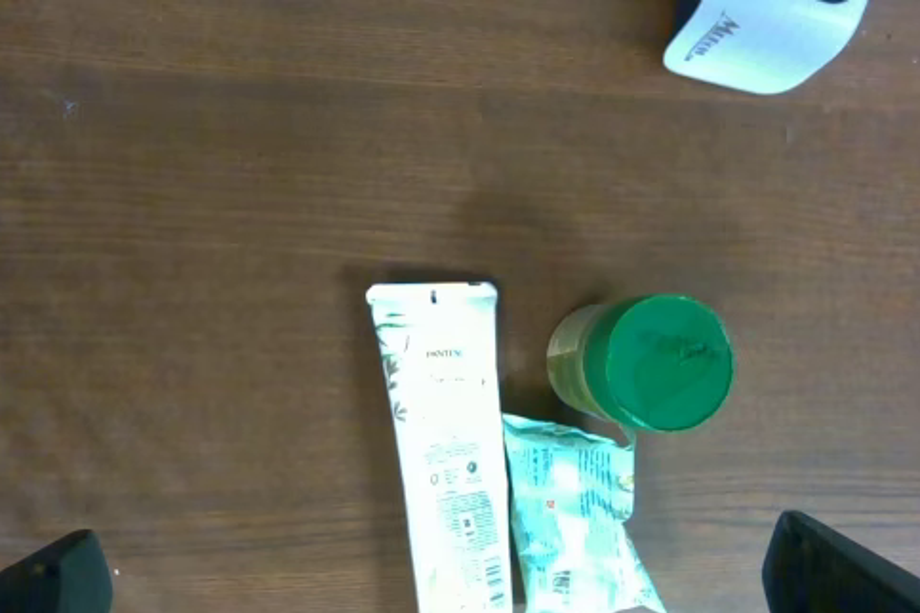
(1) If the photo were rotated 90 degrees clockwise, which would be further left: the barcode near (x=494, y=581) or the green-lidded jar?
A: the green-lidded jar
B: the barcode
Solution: B
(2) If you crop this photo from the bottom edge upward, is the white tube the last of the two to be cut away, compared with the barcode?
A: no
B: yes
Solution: B
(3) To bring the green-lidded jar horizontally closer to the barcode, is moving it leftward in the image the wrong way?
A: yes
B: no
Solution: B
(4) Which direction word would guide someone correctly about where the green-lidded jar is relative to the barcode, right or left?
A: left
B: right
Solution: B
